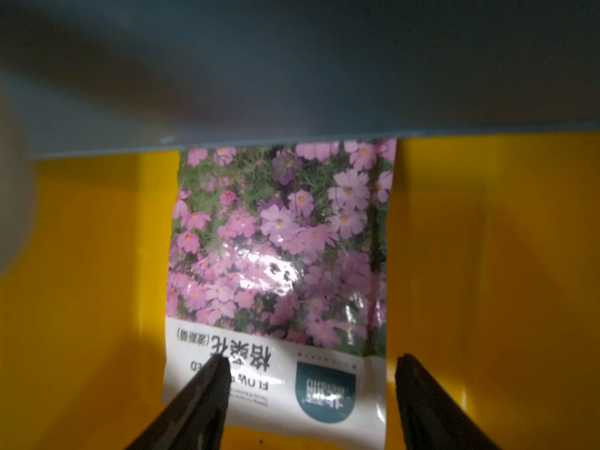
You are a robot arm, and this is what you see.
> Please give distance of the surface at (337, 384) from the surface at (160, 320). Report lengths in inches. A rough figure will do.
4
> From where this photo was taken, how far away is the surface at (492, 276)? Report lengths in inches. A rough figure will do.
4
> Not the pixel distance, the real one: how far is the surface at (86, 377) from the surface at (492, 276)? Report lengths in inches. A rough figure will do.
8
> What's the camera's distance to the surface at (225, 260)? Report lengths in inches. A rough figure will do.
5
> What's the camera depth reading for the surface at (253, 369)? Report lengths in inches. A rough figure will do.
5
